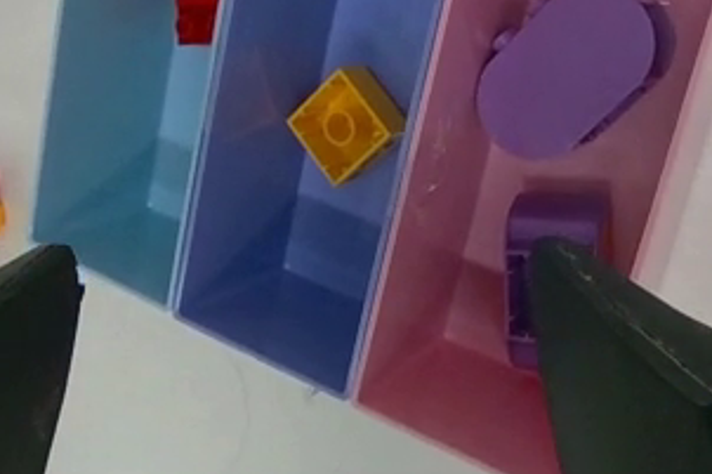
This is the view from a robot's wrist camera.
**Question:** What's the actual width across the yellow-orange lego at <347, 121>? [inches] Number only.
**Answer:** 1.4

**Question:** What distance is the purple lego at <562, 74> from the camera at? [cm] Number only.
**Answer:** 28.9

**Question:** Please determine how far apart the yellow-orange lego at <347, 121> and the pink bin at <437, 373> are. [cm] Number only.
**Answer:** 9.6

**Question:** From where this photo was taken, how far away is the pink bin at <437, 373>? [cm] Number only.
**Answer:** 32.9

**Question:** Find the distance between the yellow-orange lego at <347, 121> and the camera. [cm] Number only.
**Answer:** 34.3

